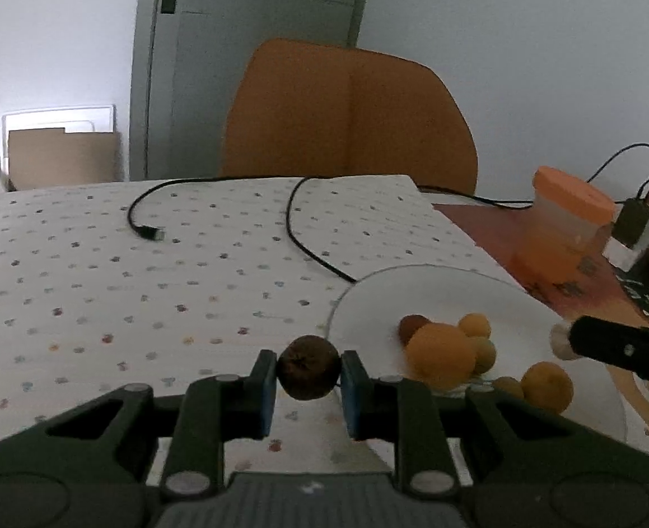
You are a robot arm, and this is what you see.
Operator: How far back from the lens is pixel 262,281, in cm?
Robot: 31.1
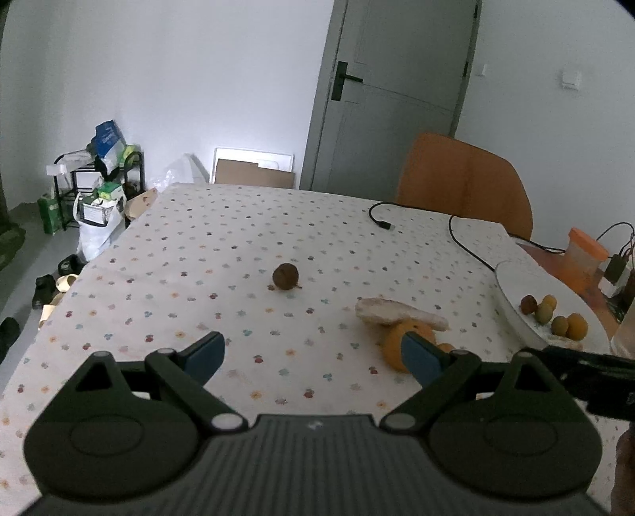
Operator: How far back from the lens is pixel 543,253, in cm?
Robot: 54.0
